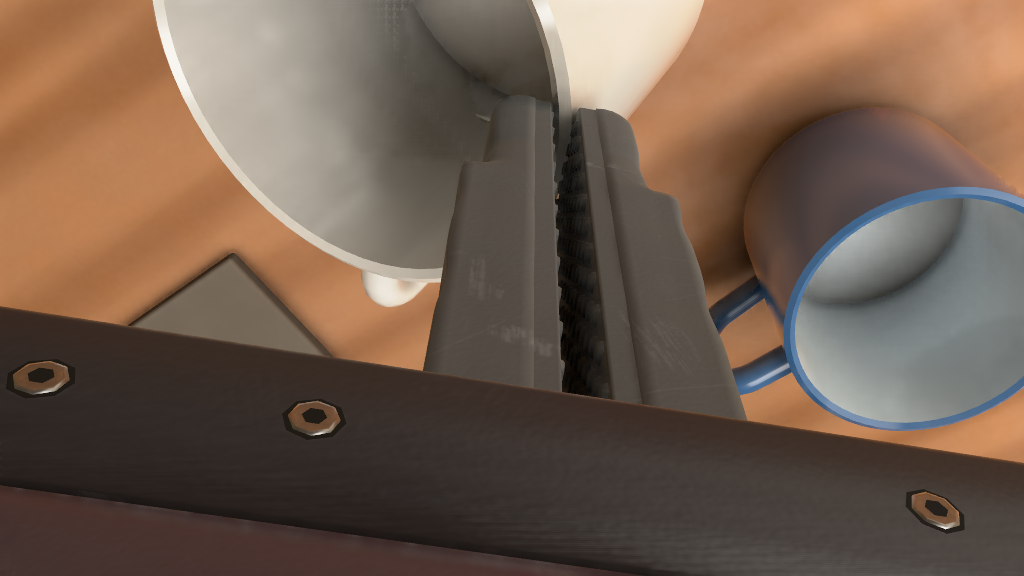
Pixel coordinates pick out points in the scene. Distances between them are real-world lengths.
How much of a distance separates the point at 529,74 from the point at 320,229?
3.67 inches

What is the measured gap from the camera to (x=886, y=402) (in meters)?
0.347

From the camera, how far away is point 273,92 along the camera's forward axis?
24.5cm

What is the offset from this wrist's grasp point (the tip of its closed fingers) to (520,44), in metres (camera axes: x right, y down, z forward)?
(-0.006, -0.050, 0.099)

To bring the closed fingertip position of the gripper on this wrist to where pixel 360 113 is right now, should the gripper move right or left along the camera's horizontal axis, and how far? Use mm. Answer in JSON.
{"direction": "left", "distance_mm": 53}

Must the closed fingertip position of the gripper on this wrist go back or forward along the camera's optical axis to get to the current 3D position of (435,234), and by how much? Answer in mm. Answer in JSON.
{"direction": "forward", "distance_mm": 51}

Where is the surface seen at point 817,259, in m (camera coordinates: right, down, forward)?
(0.103, -0.010, 0.303)

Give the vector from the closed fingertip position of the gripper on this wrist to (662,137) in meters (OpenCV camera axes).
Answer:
(0.055, -0.037, 0.195)

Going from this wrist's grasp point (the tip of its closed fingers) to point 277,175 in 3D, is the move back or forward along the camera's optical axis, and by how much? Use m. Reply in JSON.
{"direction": "forward", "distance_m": 0.055}

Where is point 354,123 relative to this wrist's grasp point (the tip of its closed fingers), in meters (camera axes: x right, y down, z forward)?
(-0.054, -0.021, 0.078)

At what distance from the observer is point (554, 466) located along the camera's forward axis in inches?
2.73

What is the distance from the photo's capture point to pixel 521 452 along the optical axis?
0.070m

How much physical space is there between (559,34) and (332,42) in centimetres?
11.7

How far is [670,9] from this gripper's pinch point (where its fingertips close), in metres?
0.062

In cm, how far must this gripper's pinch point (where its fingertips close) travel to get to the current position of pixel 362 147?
9.2

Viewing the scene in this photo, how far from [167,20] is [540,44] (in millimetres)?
113

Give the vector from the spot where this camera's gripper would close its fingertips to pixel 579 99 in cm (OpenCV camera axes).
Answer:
(0.5, -1.1, -0.6)

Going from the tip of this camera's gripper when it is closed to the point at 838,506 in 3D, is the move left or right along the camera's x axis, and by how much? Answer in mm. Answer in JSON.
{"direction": "right", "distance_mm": 17}

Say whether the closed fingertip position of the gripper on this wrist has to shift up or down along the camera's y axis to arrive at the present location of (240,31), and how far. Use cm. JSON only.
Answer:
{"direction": "up", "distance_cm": 4.1}

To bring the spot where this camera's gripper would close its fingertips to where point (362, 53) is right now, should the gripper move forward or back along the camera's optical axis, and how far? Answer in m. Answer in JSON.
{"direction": "forward", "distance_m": 0.088}
